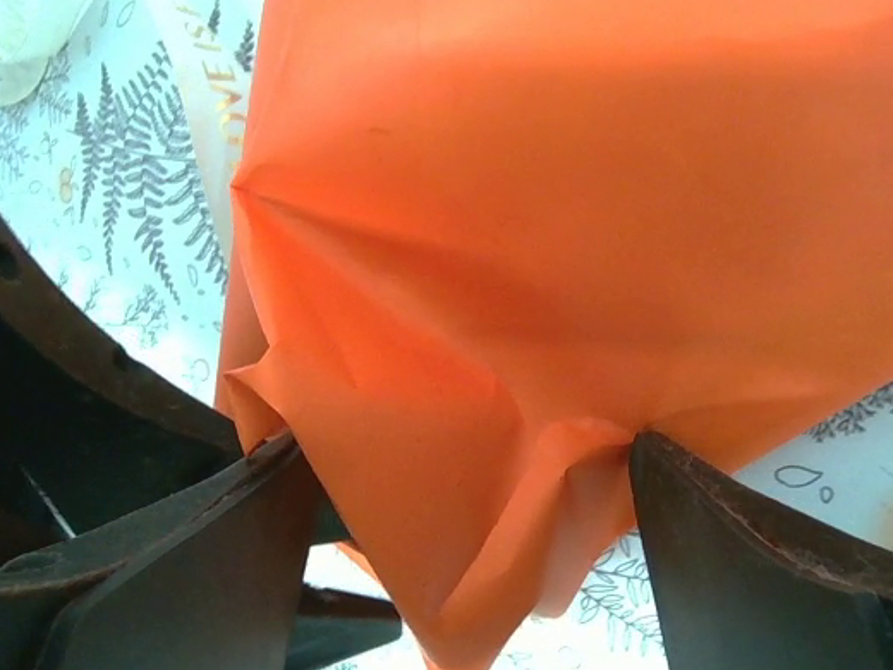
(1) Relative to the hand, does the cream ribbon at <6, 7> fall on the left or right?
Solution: Aligning the TCP with the cream ribbon at <6, 7> requires a shift to the left.
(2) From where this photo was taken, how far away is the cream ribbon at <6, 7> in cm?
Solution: Looking through the camera, the cream ribbon at <6, 7> is about 27.5 centimetres away.
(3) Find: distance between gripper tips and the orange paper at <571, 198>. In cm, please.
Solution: The separation between the fingertips and the orange paper at <571, 198> measures 5.7 centimetres.
